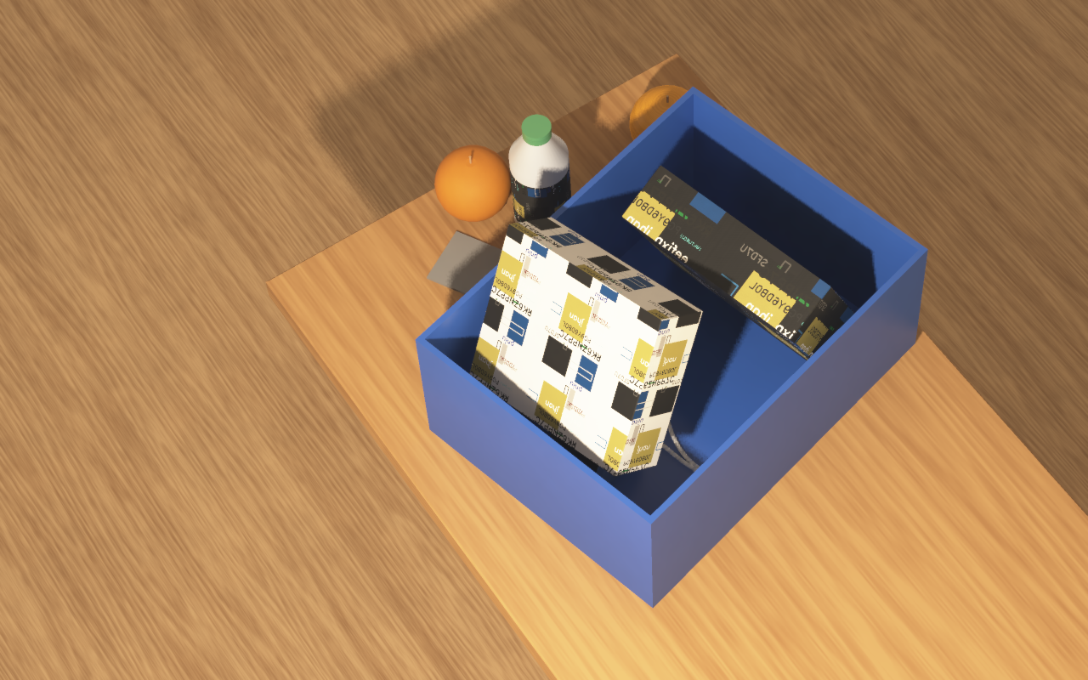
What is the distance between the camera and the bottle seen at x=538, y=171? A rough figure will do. 2.7 m
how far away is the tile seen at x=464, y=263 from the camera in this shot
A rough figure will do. 2.8 m
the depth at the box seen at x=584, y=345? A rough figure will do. 2.5 m
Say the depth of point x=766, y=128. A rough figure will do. 3.7 m
